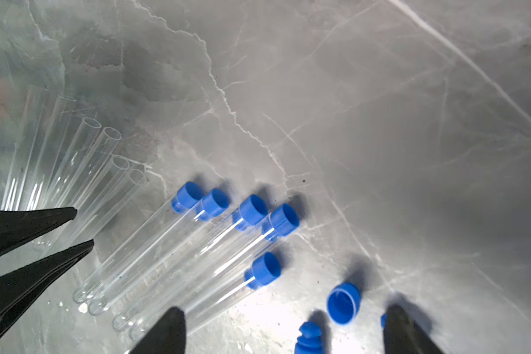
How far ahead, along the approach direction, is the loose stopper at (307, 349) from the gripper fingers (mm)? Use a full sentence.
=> Counting only the direction the gripper points, the loose stopper at (307, 349) is ahead of the jaw tips by 32 mm.
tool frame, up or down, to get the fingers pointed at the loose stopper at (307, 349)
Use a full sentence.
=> For pointing at the loose stopper at (307, 349), the required vertical shift in gripper coordinates is down.
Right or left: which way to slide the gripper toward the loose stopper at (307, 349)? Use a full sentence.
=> In the photo, the loose stopper at (307, 349) is found to the right of the gripper.
